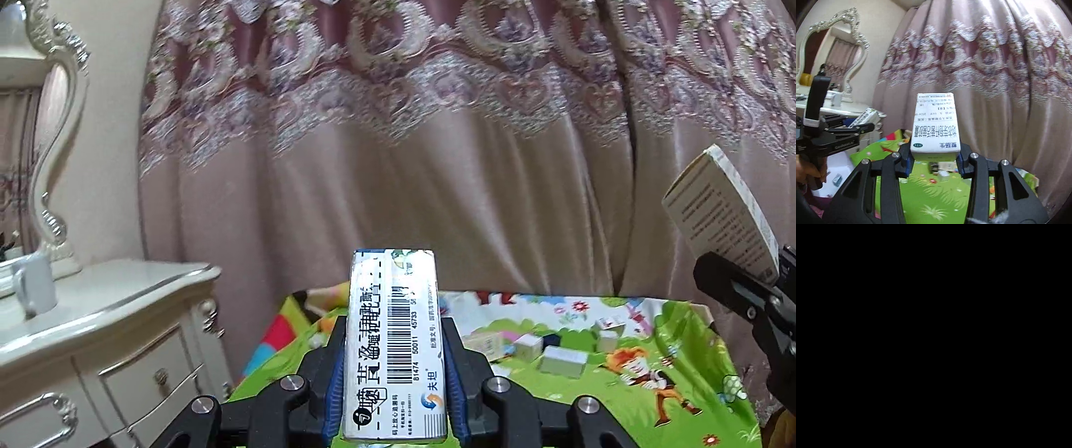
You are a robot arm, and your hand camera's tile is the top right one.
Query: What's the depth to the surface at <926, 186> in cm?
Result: 35.7 cm
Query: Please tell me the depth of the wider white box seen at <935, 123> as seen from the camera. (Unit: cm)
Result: 9.5 cm
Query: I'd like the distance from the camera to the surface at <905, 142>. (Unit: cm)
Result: 63.3 cm
